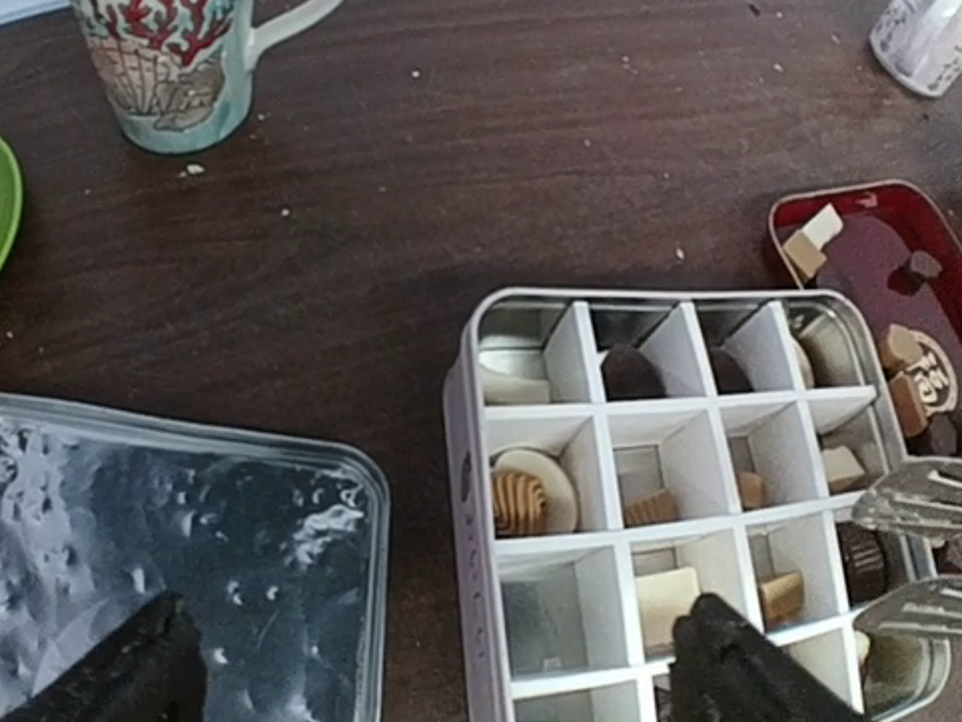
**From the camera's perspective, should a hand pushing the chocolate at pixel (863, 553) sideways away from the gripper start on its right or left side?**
left

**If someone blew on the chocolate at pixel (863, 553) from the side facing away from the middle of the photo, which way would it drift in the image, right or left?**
left

